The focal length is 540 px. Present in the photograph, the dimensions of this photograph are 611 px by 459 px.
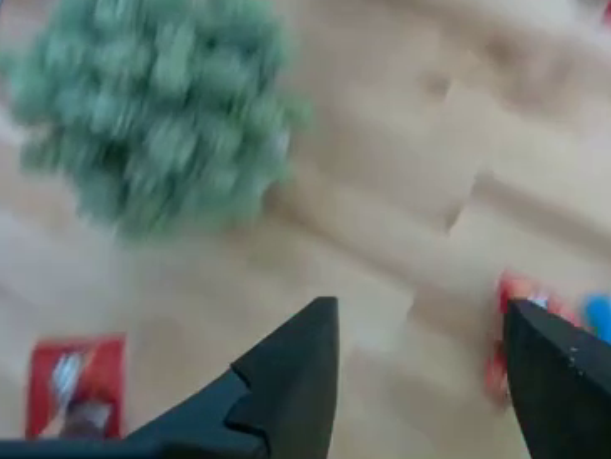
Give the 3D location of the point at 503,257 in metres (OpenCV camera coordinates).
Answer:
(0.120, 0.017, 0.317)

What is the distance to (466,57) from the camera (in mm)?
346

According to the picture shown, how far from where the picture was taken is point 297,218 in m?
0.36

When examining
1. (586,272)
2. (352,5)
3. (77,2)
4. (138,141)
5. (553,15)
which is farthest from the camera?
(352,5)

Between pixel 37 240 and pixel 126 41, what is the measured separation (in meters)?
0.21

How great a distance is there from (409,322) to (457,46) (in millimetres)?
183

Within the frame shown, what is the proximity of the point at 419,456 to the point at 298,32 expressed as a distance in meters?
0.29

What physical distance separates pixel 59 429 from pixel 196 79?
0.772 feet

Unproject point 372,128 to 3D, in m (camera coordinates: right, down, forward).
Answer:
(0.045, -0.066, 0.356)

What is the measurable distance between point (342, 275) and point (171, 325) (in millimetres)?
117

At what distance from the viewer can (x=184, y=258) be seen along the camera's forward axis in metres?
0.38

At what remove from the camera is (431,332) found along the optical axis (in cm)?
32.1

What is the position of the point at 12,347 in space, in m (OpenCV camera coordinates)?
(-0.196, 0.080, 0.399)

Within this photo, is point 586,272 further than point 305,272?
No

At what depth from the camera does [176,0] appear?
0.862 ft

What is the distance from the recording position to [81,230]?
1.316 ft

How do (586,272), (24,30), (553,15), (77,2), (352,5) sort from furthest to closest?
1. (24,30)
2. (352,5)
3. (553,15)
4. (586,272)
5. (77,2)

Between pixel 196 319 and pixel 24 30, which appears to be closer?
pixel 196 319

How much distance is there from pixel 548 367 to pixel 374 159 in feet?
0.92

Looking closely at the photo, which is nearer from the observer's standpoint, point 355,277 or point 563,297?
point 563,297

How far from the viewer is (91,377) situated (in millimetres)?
372

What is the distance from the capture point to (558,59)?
0.33 m

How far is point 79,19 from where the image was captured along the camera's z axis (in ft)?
0.90
